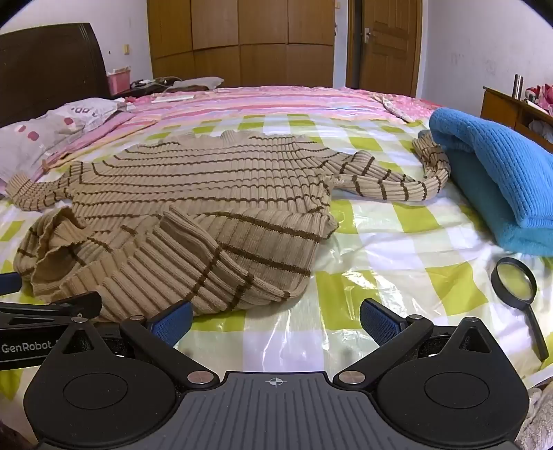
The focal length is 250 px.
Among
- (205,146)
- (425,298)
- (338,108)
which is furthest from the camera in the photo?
(338,108)

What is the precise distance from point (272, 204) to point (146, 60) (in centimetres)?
244.6

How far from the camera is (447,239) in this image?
0.24m

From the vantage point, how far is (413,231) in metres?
0.26

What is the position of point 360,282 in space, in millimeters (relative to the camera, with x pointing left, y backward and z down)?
(-70, -205, 37)

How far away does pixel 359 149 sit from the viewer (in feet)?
1.38

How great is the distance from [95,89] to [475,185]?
1.68 meters

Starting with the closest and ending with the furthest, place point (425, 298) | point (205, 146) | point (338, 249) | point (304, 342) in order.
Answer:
point (304, 342)
point (425, 298)
point (338, 249)
point (205, 146)

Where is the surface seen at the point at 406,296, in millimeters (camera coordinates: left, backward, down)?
(-108, -192, 49)

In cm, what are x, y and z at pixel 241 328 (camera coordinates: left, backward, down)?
(2.5, -17.3, 6.4)

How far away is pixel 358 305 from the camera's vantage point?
0.617 feet

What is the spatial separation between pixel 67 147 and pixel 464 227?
92.0 centimetres

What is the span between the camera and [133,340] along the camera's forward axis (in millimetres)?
69

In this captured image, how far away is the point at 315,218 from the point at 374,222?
0.10 m

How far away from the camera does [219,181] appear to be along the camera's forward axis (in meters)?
0.32

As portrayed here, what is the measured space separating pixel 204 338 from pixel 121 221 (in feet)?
0.62

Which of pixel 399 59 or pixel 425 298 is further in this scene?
pixel 399 59

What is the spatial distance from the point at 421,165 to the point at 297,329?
0.37 meters

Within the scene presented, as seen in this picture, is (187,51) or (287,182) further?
(187,51)

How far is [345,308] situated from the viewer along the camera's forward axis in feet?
0.61

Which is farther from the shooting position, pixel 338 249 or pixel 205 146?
pixel 205 146

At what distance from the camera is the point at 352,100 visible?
2.782ft

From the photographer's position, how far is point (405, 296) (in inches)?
7.54
